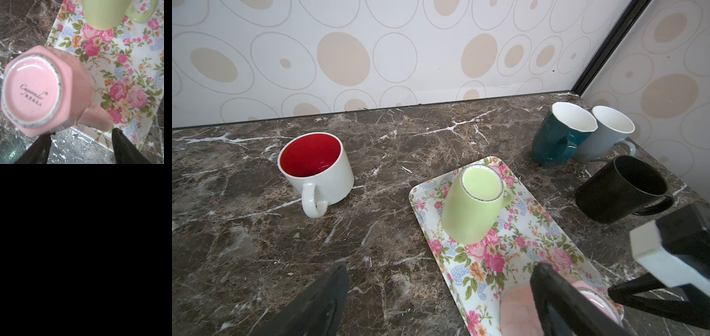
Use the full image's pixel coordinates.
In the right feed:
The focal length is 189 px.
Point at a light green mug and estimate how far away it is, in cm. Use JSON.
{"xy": [471, 209], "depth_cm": 23.7}
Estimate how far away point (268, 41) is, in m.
0.35
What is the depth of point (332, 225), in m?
0.30
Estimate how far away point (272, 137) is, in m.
0.39
